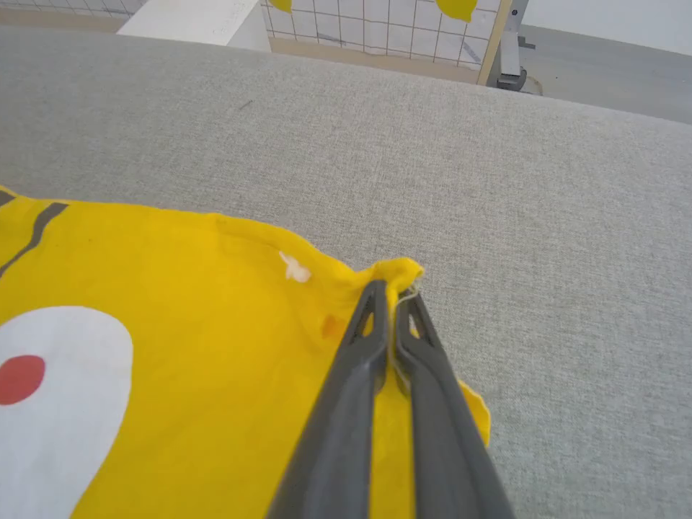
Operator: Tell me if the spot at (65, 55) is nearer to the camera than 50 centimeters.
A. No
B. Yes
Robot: B. Yes
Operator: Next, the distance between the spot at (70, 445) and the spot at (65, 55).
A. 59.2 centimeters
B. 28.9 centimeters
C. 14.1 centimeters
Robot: B. 28.9 centimeters
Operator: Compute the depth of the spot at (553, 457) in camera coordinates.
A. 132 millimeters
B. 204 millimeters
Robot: A. 132 millimeters
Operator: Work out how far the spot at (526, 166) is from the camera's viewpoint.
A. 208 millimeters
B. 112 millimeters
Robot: A. 208 millimeters
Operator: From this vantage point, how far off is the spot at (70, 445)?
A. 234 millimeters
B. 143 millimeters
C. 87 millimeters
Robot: B. 143 millimeters
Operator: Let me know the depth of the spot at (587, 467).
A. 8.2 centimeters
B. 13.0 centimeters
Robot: B. 13.0 centimeters
